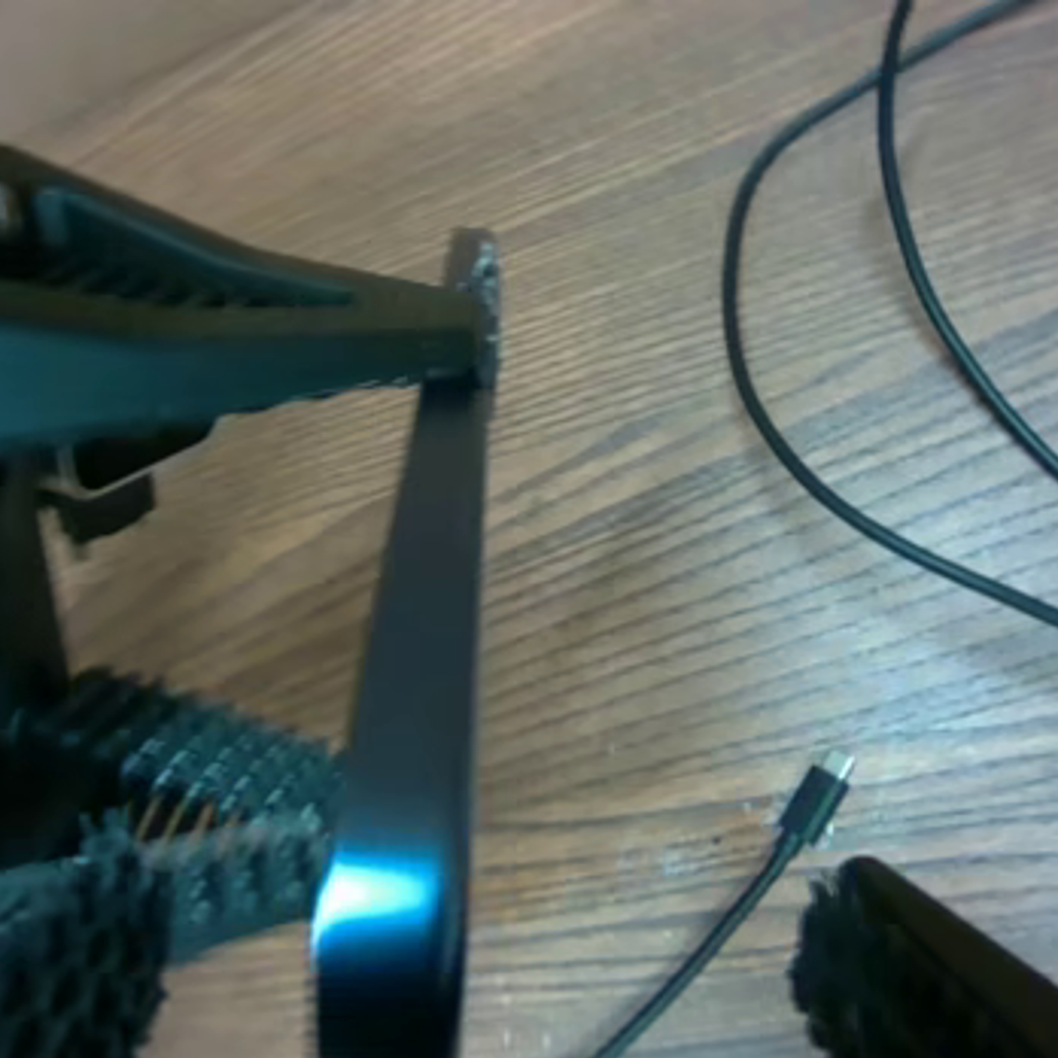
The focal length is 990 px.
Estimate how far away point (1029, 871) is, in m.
0.263
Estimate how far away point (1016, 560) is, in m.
0.286
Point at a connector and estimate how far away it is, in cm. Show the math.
Pixel: (825, 785)
Edges: (795, 837), (841, 755)
Size in pixels = √((841 − 795)² + (837 − 755)²) = 94 px
Physical size ≈ 2.7 cm
Depth = focal length × physical size ÷ size in pixels = 990 × 2.7 ÷ 94 = 28.4 cm
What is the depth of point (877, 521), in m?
0.303
